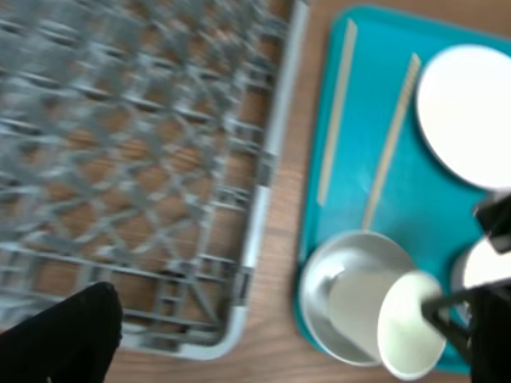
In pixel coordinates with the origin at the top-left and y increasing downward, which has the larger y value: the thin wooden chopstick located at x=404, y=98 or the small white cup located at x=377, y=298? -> The small white cup
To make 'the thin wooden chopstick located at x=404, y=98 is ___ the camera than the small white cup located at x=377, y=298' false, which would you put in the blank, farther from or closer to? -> Closer to
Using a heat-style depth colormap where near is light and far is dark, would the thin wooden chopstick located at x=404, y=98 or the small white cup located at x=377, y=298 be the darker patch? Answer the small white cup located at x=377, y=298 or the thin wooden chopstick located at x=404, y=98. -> The thin wooden chopstick
